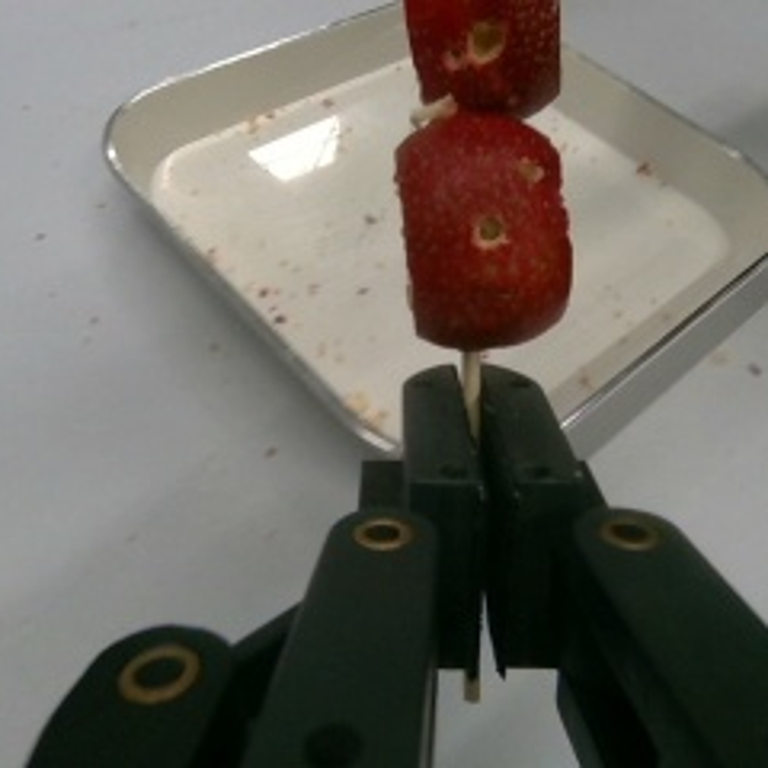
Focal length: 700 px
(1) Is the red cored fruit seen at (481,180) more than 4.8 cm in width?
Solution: no
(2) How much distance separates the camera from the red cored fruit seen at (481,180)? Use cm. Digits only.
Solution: 7.9
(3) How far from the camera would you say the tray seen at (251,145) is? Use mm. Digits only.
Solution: 211
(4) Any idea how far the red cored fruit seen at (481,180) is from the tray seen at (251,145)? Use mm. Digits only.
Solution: 151
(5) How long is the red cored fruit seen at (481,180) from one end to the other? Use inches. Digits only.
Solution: 1.1
